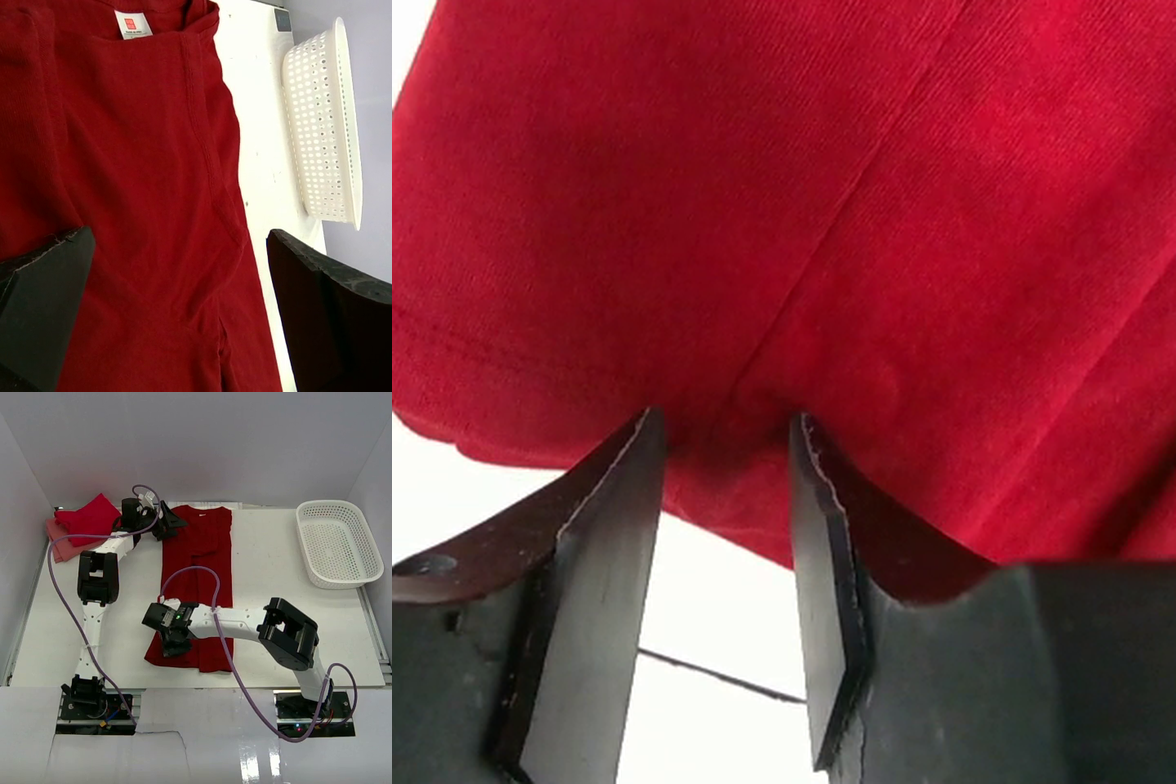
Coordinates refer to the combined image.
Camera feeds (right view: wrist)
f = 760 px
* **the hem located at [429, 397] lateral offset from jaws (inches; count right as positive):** -2
